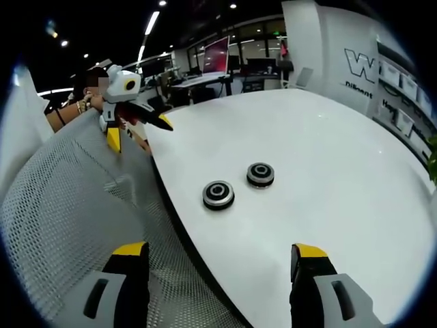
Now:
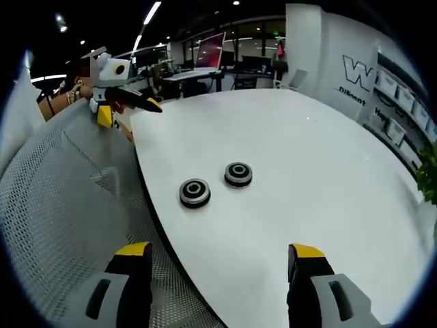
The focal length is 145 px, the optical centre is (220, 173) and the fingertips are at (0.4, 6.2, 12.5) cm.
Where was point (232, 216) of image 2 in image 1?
[257, 217]
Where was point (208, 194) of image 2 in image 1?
[232, 195]
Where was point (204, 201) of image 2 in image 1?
[228, 203]
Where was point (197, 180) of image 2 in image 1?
[220, 182]
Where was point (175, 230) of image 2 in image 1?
[199, 233]
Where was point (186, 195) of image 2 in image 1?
[210, 198]
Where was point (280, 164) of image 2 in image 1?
[299, 162]
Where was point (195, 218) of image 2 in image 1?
[220, 219]
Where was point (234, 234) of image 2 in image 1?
[260, 234]
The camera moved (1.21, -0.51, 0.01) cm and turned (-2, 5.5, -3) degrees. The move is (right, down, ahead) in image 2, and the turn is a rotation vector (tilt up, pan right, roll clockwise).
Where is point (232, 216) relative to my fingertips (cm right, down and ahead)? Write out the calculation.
Same point in image 1: (257, 217)
Lens distortion: small
Without the rotation = (257, 217) rotated by (2, -5.5, 3) degrees = (240, 212)
Parallax in x = 240 − 232 = 8 px, too small to triangulate
Estimated depth ≈ 18.4 cm
Right of the camera ≈ 1.6 cm
Down from the camera ≈ 5.7 cm
Offset = (right, down, depth) − fingertips = (1.6, 5.7, 18.4) − (0.4, 6.2, 12.5) = (1.2, -0.5, 5.9) cm
Between the fingers? no
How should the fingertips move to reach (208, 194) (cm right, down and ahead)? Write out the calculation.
Same point in image 1: (232, 195)
Lens distortion: small
Without the rotation = (232, 195) rotated by (2, -5.5, 3) degrees = (217, 190)
Parallax in x = 217 − 208 = 9 px, too small to triangulate
Estimated depth ≈ 19.3 cm
Right of the camera = (x − centre x) × depth / focal length = (208 − 220) × 19.3 / 145 = -1.6 cm
Down from the camera = (y − centre y) × depth / focal length = (194 − 173) × 19.3 / 145 = 2.8 cm
Offset = (right, down, depth) − fingertips = (-1.6, 2.8, 19.3) − (0.4, 6.2, 12.5) = (-2.0, -3.4, 6.8) cm
Between the fingers? no
